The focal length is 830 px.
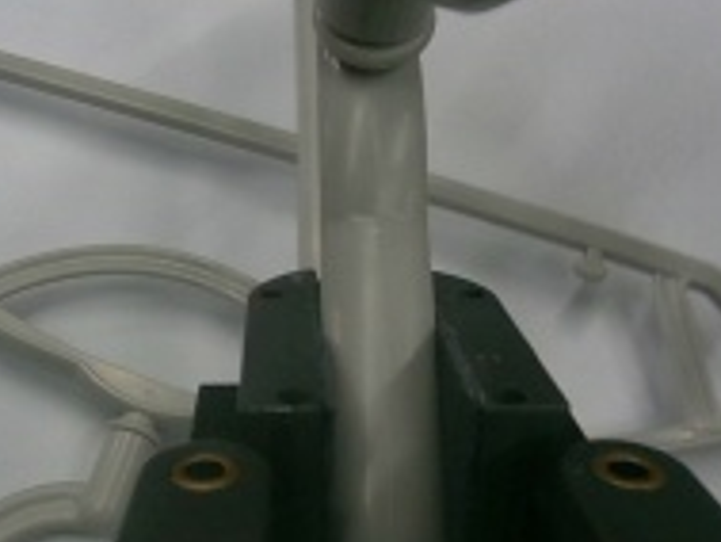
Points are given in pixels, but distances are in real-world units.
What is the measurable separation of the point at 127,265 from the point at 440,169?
12.0 centimetres

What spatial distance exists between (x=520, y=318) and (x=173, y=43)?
0.16 meters

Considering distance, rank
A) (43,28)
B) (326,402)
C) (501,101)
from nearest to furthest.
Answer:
1. (326,402)
2. (43,28)
3. (501,101)

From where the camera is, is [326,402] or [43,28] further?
[43,28]

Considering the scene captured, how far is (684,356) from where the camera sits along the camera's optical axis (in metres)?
0.25

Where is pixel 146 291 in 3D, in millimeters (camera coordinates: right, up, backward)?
(-63, -6, -240)

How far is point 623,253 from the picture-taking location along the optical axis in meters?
0.26

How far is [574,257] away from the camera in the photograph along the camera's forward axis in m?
0.29

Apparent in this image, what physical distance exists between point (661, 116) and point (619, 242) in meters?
0.10

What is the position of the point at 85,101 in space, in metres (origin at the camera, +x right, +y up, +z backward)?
(-0.091, 0.056, -0.265)

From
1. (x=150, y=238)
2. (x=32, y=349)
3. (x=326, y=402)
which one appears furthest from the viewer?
(x=150, y=238)

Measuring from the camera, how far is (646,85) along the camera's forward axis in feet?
1.15

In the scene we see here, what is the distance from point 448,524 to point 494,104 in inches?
10.15

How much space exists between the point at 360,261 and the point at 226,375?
5.45 inches

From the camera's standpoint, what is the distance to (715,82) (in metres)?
0.36

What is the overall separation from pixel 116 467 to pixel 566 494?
15.1 cm

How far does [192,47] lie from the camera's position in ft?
1.00

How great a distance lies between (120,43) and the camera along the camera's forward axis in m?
0.30

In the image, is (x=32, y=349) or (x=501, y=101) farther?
(x=501, y=101)

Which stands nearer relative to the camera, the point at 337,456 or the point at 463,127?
the point at 337,456

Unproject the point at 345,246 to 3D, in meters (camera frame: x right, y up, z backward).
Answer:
(-0.002, 0.003, -0.101)

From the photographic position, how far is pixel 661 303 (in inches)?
10.18

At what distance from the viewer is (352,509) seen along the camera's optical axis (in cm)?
8.6
